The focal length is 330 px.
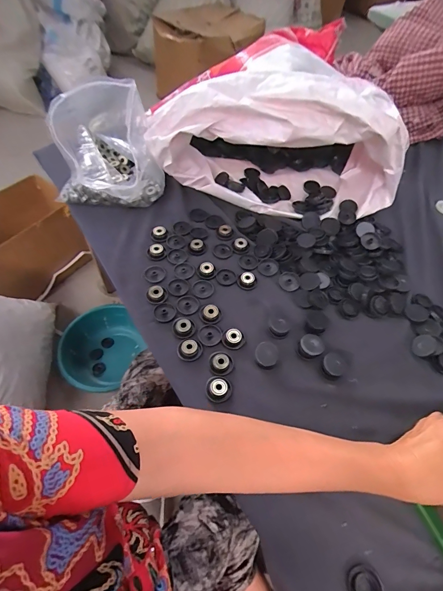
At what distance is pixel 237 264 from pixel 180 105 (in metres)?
0.277

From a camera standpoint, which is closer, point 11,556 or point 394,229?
point 11,556

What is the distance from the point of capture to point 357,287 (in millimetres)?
527

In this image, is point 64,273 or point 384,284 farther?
point 64,273

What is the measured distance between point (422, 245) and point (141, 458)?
1.990 ft

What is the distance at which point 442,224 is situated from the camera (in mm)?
660

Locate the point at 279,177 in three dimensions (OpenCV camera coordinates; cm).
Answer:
(12.0, -24.4, 68.6)

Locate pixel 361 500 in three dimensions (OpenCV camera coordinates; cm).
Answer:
(15.9, 23.2, 37.5)

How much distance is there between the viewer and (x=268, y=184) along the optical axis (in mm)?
664

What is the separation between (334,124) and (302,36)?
519 mm

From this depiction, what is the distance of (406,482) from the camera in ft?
1.017

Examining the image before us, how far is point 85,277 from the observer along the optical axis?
1115 mm

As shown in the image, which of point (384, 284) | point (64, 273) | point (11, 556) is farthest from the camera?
point (64, 273)

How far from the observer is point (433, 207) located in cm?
68.5

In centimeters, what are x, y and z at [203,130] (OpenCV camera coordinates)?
(-2.8, -26.5, 53.2)

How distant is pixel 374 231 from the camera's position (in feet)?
1.957

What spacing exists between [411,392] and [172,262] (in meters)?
0.404

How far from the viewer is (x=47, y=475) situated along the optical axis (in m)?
0.218

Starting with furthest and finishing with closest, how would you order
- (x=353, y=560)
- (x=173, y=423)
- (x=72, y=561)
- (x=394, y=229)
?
1. (x=394, y=229)
2. (x=353, y=560)
3. (x=173, y=423)
4. (x=72, y=561)

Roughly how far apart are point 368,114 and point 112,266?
45.9 centimetres

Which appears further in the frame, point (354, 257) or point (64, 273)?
point (64, 273)

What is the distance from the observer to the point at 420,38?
2.508ft

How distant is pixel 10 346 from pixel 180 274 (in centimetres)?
46.0
